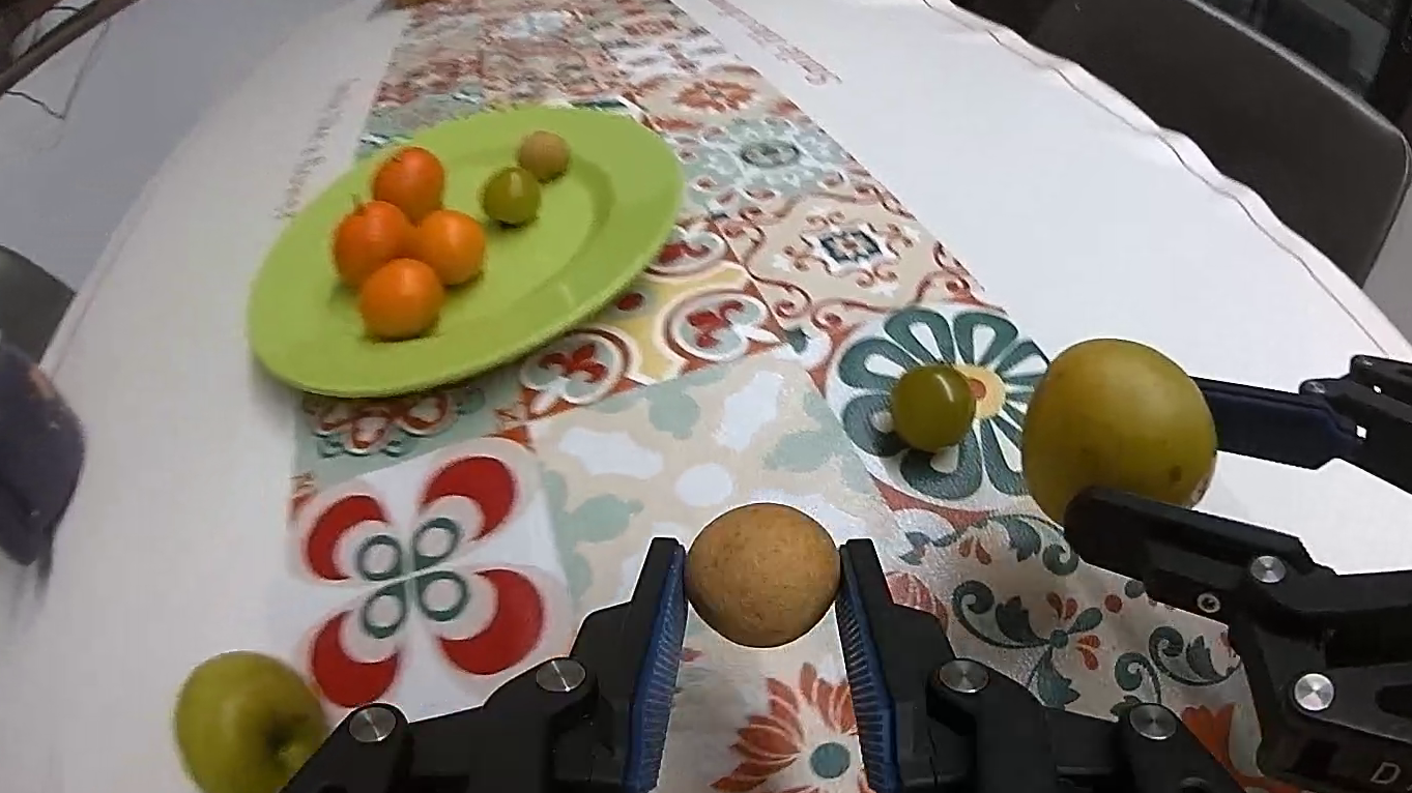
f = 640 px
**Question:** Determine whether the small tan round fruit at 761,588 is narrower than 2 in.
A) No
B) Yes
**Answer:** B)

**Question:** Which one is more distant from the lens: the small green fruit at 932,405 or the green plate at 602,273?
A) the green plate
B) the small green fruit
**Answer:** A)

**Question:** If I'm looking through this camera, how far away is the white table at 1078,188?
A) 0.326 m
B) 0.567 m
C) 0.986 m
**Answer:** A)

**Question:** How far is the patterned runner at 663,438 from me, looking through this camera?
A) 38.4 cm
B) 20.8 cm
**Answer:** B)

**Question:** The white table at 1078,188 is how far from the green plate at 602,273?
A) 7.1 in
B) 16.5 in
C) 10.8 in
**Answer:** C)

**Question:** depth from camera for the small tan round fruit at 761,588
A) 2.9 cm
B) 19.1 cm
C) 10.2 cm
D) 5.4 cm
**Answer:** C)

